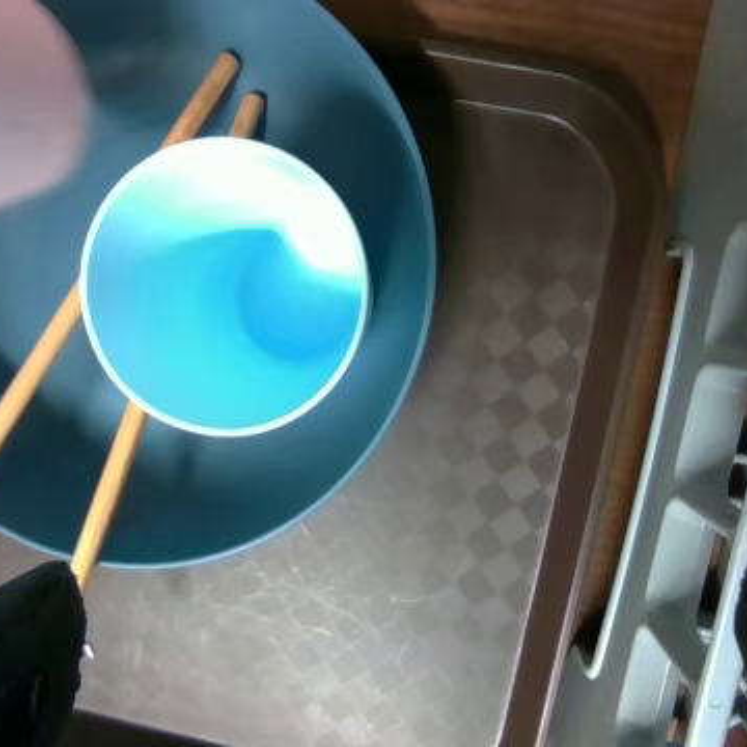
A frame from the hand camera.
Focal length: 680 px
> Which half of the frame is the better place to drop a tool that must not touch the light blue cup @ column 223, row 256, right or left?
right
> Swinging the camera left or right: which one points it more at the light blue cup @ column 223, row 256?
left
